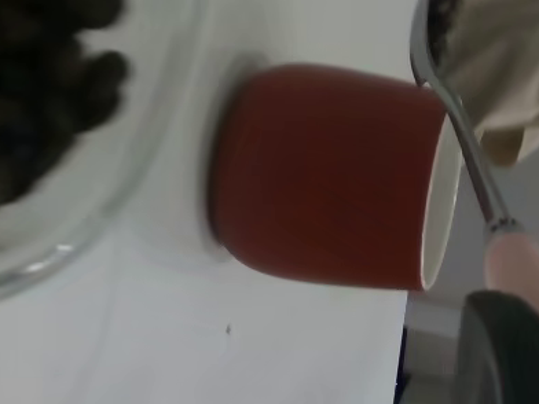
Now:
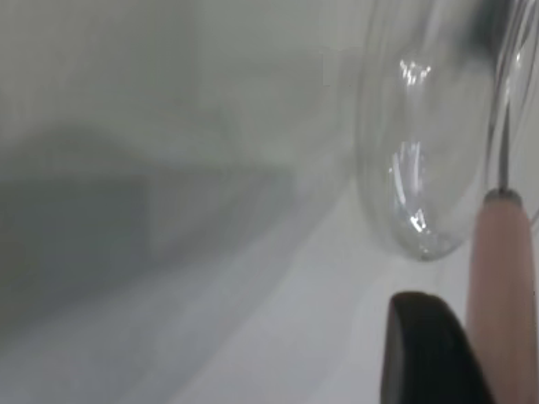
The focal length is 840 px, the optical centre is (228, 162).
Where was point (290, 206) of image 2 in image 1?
out of view
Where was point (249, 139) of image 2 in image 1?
out of view
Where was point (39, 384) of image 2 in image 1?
out of view
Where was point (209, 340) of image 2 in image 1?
out of view
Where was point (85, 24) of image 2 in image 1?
out of view
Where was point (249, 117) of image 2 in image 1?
out of view
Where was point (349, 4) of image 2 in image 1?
out of view
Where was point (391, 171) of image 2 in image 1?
out of view
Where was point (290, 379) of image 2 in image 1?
out of view
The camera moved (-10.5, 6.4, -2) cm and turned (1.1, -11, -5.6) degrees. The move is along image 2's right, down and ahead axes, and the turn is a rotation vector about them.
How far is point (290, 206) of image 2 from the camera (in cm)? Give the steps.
Match in image 1: out of view, so can't triangulate
Estimated depth ~ 16.1 cm
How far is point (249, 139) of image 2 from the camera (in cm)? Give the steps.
Match in image 1: out of view, so can't triangulate
Estimated depth ~ 14.4 cm
